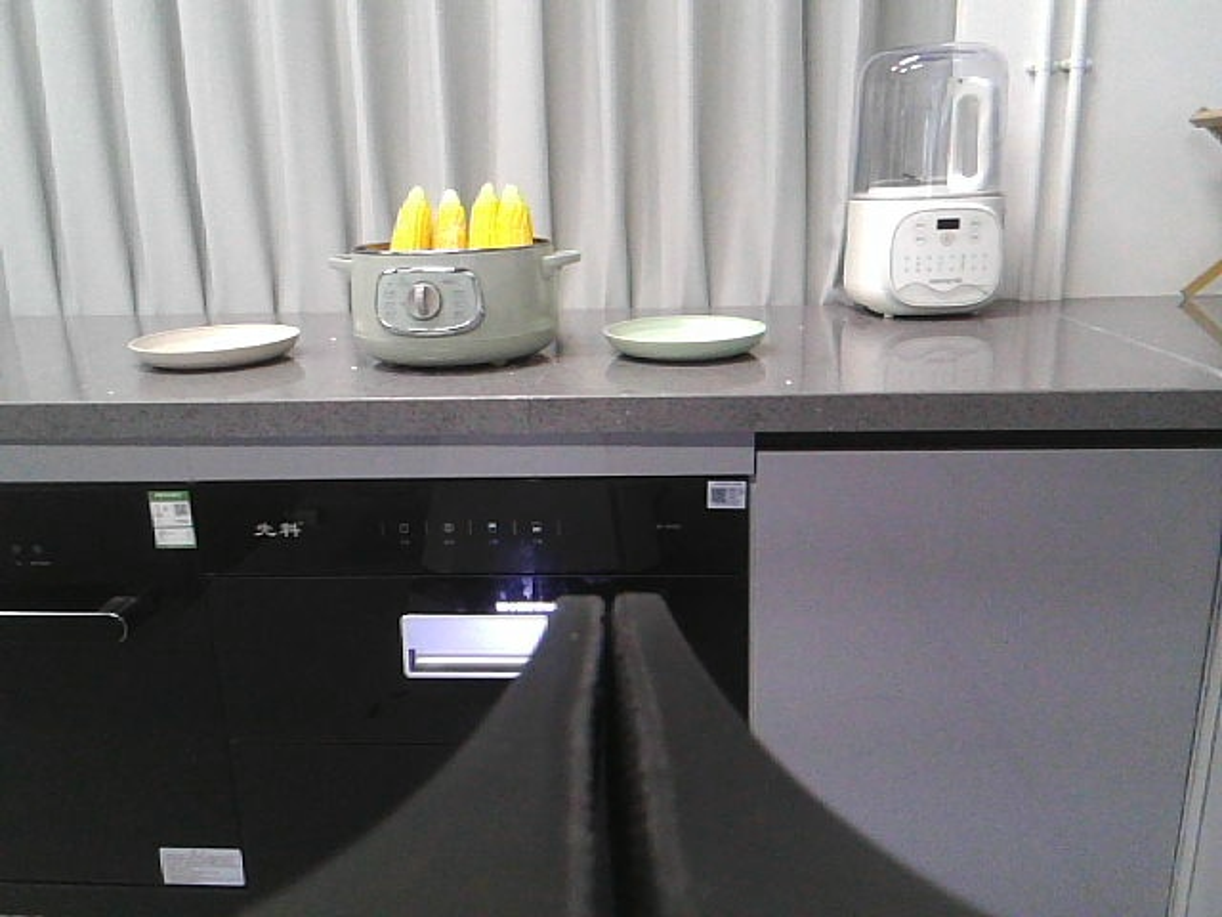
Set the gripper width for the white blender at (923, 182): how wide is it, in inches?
8.9 inches.
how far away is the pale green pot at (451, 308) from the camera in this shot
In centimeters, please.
101.9 centimeters.
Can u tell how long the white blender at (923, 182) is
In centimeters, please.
35.9 centimeters.
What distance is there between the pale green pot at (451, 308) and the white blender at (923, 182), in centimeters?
72.8 centimeters.
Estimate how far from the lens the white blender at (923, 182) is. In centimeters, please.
134.8 centimeters.
